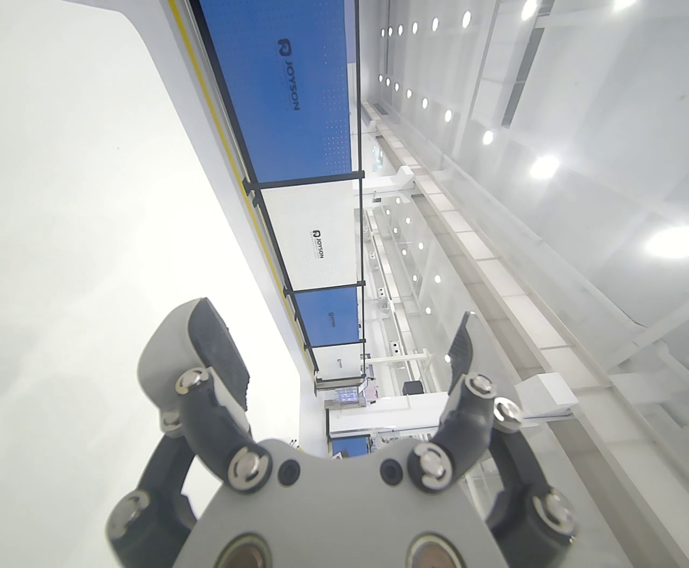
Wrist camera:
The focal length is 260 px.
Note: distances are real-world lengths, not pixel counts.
Between pixel (255,91) and pixel (298,245), the distance is 4.2 feet.
Between pixel (75,248) and pixel (586,365), the distance is 13.1 feet.
Between pixel (103,347) and pixel (323,234), the distance is 7.9 feet.
Of the pair pixel (586,365) and pixel (239,156), the one farther out is pixel (586,365).
Relative to the camera, pixel (75,248) sits at a depth of 0.6 feet.
Measured from the camera, pixel (255,91) is 6.1 feet away.
